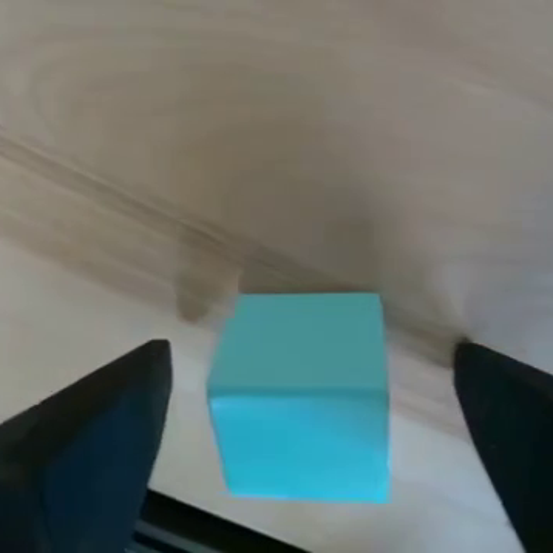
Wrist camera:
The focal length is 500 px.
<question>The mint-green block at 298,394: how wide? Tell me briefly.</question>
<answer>Probably around 30 mm.</answer>
